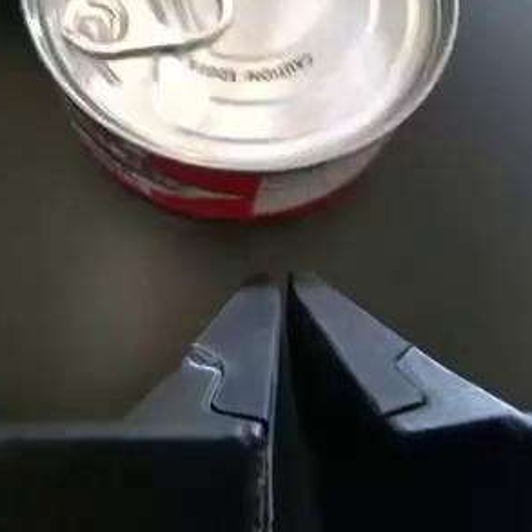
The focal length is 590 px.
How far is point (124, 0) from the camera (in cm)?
11.0
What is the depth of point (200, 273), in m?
0.131
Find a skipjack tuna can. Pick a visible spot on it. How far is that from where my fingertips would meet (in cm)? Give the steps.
Where the fingertips would meet: at (295, 307), depth ~ 10.9 cm
Skipjack tuna can: at (242, 2), depth ~ 11.2 cm
Ahead = object depth - fingertip depth = 11.2 - 10.9 = 0.3 cm
Right of the fingertips ~ -1.0 cm
Down from the fingertips ~ -5.7 cm
Distance = sqrt(ahead**2 + right**2 + down**2) = sqrt(0.3**2 + (-1.0)**2 + (-5.7)**2) = 5.8 cm
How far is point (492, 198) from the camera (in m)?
0.145
